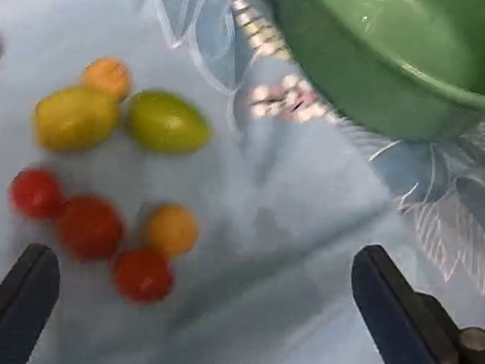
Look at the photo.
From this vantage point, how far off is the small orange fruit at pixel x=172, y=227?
around 19 centimeters
